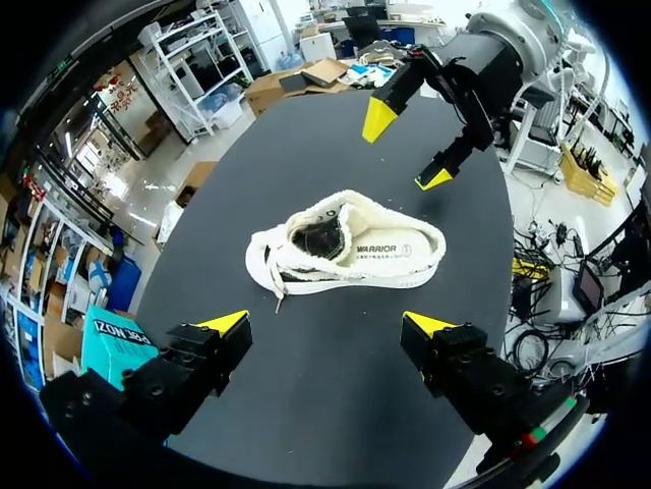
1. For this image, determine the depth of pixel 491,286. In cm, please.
Close to 22.5 cm.
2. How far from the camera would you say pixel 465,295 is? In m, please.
Looks like 0.232 m.
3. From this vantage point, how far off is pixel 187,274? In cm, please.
It's 36.0 cm away.
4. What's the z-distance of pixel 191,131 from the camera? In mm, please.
About 2555 mm from the camera.
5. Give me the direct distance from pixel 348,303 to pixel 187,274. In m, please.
Estimated: 0.319 m.
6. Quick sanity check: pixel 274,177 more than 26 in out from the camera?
nope
